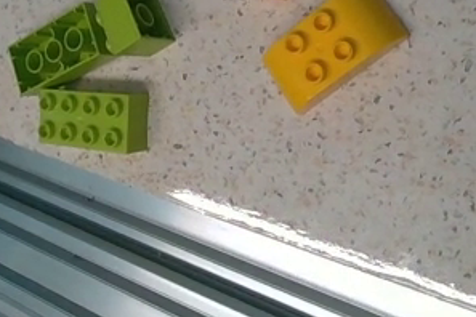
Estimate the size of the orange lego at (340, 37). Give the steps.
Physical size ≈ 6.0 cm
Edges: (277, 83), (386, 4)
Size in pixels = sqrt((386 - 277)^2 + (83 - 4)^2) = 135 px
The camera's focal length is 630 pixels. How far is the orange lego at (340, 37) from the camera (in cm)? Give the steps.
Distance from the camera = focal length * physical size / size in pixels = 630 * 6.0 / 135 = 28.0 cm
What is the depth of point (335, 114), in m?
0.29
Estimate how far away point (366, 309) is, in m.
0.29
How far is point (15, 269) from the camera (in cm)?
40.2
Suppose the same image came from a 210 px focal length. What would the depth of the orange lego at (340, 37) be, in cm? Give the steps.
Distance from the camera = focal length * physical size / size in pixels = 210 * 6.0 / 135 = 9.3 cm
